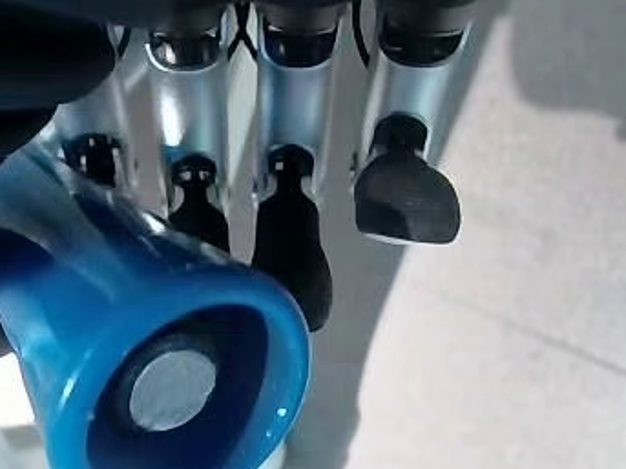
Q: Does point (453, 345) lie beyond 86 cm of the camera?
A: Nope
Q: Does point (420, 371) lie beyond 100 cm of the camera?
A: Nope
Q: Does point (497, 196) lie beyond 110 cm of the camera?
A: Nope
Q: Does point (384, 99) lie beyond 30 cm of the camera?
A: Nope
Q: Does point (539, 356) lie beyond 80 cm of the camera?
A: Nope
Q: Does point (490, 311) lie beyond 30 cm of the camera?
A: Yep
Q: How far are point (453, 345) and point (46, 375) from each other, in cm? Answer in a sentence.
A: A string stretched from point (453, 345) to point (46, 375) would measure 51.9 cm.
Q: So how far away from us is point (46, 375) in this picture, in cm? Answer in a sentence.
A: The camera depth at point (46, 375) is 7.1 cm.
